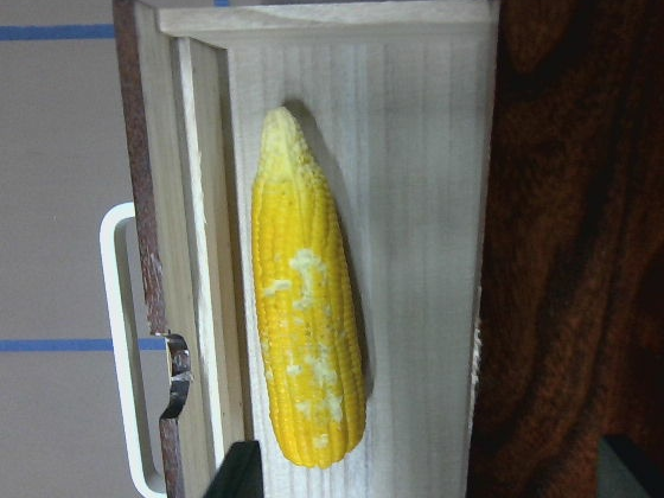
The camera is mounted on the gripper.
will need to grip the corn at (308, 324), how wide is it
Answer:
It measures about 4.8 cm.
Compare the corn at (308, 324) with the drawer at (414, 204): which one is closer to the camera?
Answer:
The corn sits closer.
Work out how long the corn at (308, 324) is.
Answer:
17.1 cm or so.
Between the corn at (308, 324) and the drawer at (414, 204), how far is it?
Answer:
~8.6 cm
